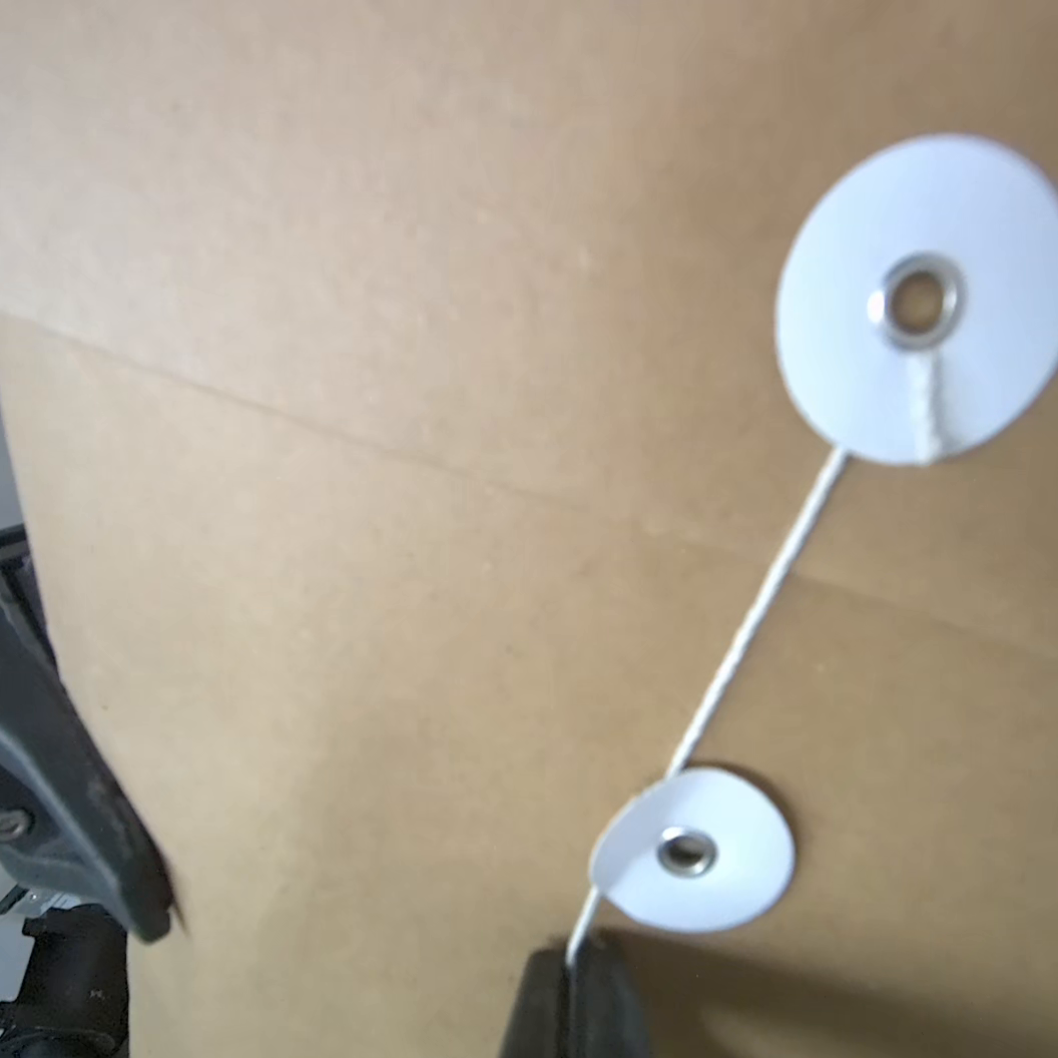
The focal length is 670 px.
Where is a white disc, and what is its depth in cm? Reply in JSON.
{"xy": [693, 858], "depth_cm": 7.9}
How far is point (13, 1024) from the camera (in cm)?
38.7
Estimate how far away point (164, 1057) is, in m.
0.129
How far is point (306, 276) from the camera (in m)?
0.068
